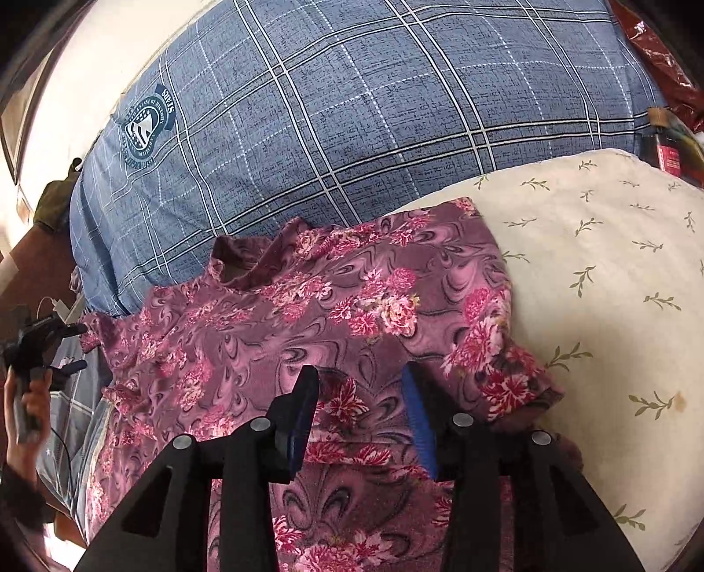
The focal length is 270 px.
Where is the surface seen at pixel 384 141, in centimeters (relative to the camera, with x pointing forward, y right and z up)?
(22.6, 2.7, 15.0)

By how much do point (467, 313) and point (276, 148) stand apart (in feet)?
0.821

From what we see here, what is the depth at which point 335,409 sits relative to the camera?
4.52 inches

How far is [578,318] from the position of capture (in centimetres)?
8.2

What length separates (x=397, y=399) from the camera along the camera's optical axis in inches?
4.26

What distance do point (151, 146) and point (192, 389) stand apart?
0.351 meters

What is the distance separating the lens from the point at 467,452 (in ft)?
0.192

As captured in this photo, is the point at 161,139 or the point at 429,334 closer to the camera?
the point at 429,334

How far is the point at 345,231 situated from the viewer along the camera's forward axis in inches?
9.99

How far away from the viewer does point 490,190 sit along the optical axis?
0.197 metres

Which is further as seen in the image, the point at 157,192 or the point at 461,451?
the point at 157,192

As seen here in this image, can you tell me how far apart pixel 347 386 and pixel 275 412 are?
4.2 centimetres

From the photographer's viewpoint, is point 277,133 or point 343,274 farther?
point 277,133

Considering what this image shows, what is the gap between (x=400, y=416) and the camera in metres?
0.102

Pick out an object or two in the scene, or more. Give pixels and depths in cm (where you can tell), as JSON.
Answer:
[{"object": "blue plaid pillow", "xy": [352, 109], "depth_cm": 21.7}, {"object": "cream leaf-print sheet", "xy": [593, 273]}, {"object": "bottle", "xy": [664, 141]}, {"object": "dark red foil bag", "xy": [660, 56]}]

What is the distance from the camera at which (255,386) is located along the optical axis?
5.73 inches

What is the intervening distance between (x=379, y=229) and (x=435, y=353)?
14.2 cm

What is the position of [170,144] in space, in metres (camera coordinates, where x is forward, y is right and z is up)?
(0.258, -0.253, 0.210)
